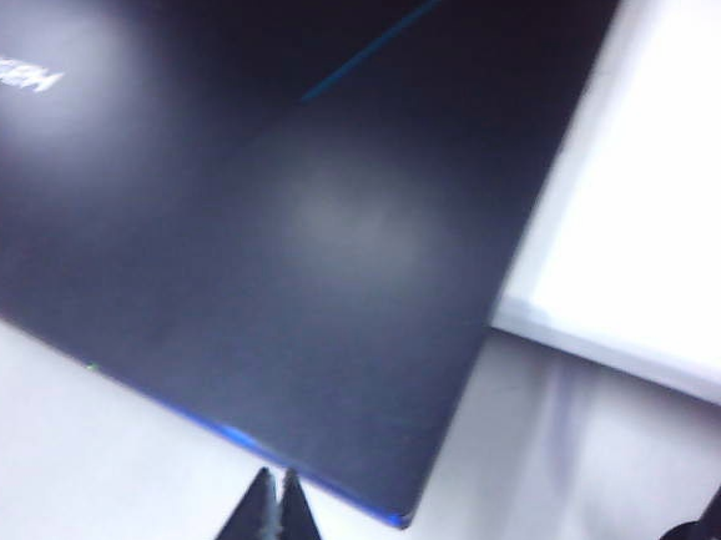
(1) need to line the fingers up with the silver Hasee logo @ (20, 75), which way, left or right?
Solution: Left, as far as I can tell.
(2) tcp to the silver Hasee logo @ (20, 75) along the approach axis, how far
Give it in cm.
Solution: Estimated 13.4 cm.
